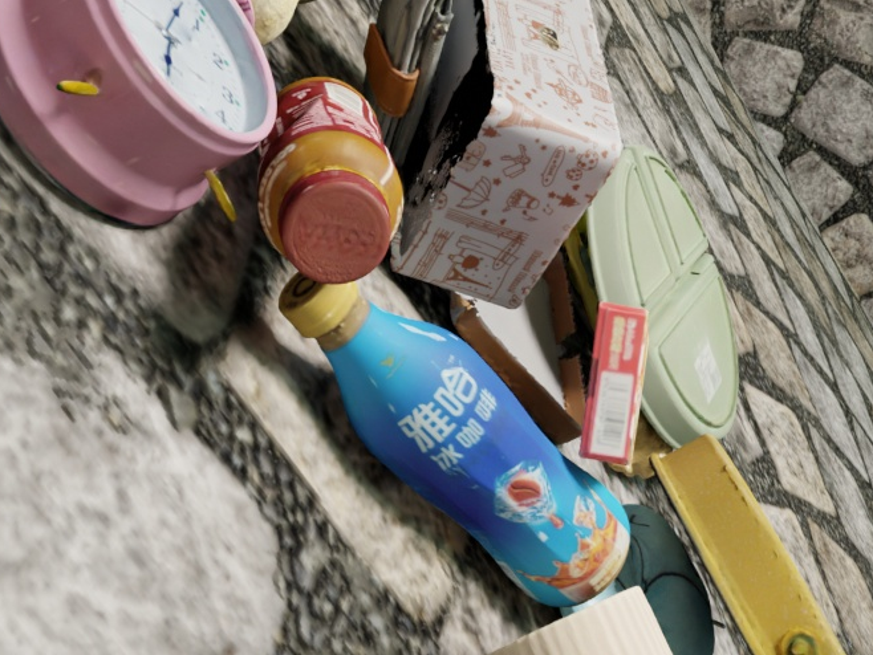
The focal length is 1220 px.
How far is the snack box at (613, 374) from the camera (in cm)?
64.5
